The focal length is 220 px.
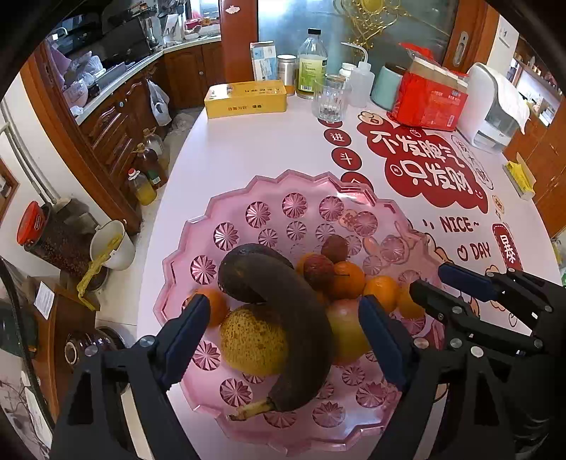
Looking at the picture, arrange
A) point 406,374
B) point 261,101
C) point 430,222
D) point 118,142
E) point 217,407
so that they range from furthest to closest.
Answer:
point 118,142 → point 261,101 → point 430,222 → point 217,407 → point 406,374

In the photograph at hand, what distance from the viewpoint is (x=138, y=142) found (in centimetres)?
109.4

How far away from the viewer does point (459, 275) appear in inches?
4.94

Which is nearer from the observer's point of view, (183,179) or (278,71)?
(183,179)

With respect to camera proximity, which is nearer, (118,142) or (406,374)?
(406,374)

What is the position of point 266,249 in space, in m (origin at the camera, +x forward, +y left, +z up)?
(0.202, 0.014, -0.008)

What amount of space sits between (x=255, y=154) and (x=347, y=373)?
34.5 centimetres

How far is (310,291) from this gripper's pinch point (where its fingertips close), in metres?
0.036

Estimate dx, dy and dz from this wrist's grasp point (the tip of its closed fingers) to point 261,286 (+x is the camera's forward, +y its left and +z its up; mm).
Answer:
(25, 14, 1)

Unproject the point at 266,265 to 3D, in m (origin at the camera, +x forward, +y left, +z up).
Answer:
(0.162, 0.012, -0.019)

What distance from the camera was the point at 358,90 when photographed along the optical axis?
1.406 feet

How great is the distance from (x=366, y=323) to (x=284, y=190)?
17.3cm

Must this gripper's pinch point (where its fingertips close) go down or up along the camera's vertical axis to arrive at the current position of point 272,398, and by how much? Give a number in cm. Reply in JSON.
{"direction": "down", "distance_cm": 8.4}

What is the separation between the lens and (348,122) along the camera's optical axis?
1.382 ft

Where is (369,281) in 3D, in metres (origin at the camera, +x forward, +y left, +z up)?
(0.200, -0.087, -0.041)

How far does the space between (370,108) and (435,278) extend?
1.626ft

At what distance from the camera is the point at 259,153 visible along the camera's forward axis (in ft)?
1.156

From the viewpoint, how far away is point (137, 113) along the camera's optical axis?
103.6 centimetres

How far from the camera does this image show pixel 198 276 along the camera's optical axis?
0.198 meters

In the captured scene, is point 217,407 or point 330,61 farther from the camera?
point 330,61

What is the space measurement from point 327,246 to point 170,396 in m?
0.246

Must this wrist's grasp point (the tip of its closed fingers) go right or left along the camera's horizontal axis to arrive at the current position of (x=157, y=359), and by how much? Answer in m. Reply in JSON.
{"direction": "left", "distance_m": 0.048}

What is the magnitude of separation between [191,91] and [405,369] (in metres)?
2.210

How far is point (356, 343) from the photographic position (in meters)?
0.153

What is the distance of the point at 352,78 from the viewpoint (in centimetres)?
41.0

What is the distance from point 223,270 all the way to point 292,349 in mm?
88

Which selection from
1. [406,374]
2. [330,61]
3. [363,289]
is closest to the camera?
[406,374]
